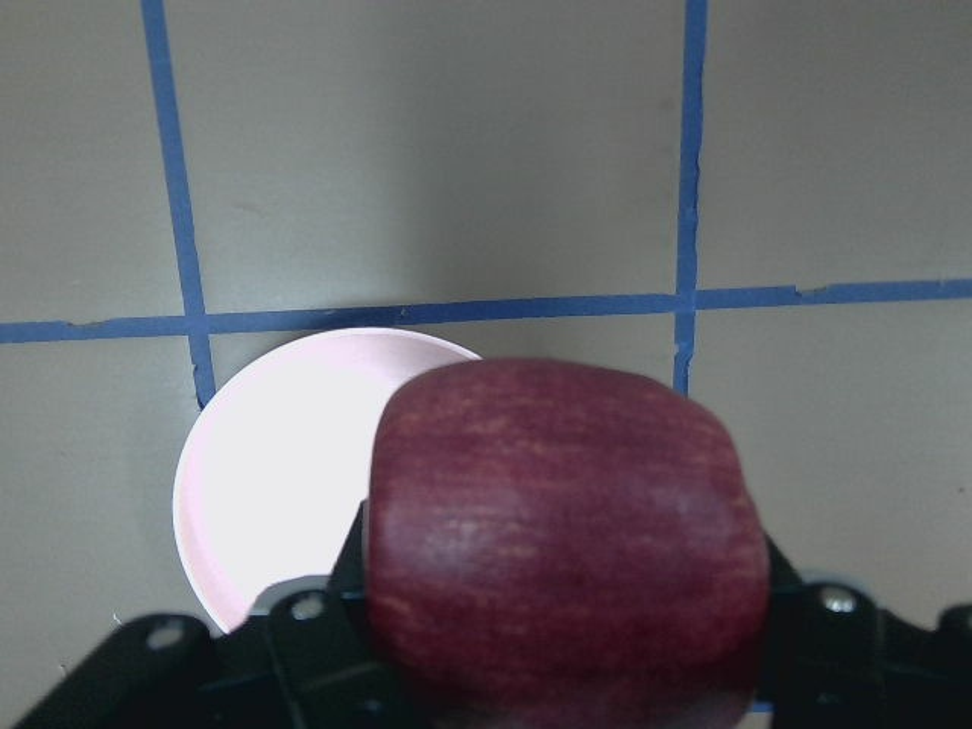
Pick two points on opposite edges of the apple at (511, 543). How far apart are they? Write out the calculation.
Real size: about 6.8 cm
Opposite edges: (366, 543), (764, 543)
Size in pixels = 764 - 366 = 398 px
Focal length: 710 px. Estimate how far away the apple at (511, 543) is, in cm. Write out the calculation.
Distance = focal length * real size / size in pixels = 710 * 6.8 / 398 = 12.1 cm
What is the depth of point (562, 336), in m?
0.356
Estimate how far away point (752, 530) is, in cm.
12.1
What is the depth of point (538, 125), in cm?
33.2
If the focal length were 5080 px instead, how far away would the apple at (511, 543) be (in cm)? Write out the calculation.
Distance = focal length * real size / size in pixels = 5080 * 6.8 / 398 = 86.8 cm
